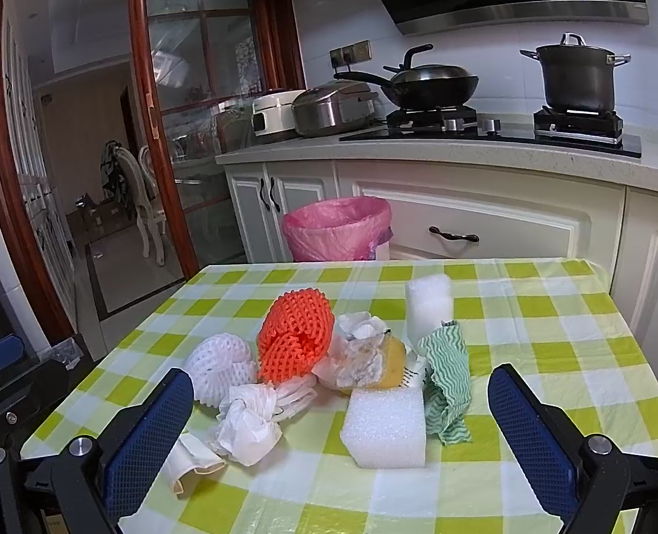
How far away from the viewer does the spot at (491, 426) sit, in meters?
0.295
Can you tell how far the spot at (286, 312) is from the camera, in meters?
0.362
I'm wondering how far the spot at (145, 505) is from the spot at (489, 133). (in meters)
0.863
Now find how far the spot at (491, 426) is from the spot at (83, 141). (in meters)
5.899
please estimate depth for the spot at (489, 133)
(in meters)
0.679
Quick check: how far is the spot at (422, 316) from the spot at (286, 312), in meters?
0.163
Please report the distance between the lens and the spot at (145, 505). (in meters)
0.260
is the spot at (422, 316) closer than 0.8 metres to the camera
yes
